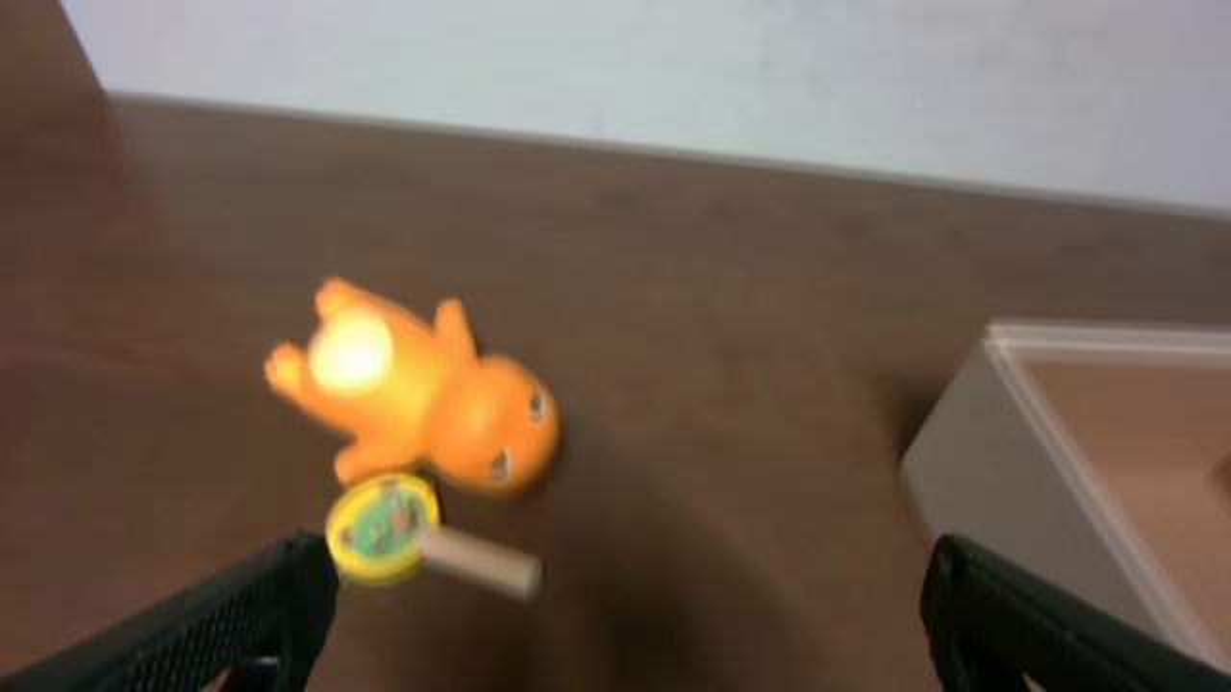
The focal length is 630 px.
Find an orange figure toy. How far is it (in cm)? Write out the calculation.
Position in the image: (391, 377)
Opposite edges: (267, 368), (556, 420)
Span in the image = √((556 − 267)² + (420 − 368)²) = 294 px
Real span ≈ 14.1 cm
Distance from the camera = focal length × real span ÷ span in the image = 630 × 14.1 ÷ 294 = 30.2 cm
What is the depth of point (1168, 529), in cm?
32.4
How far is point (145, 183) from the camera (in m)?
0.497
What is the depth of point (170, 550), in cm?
27.8
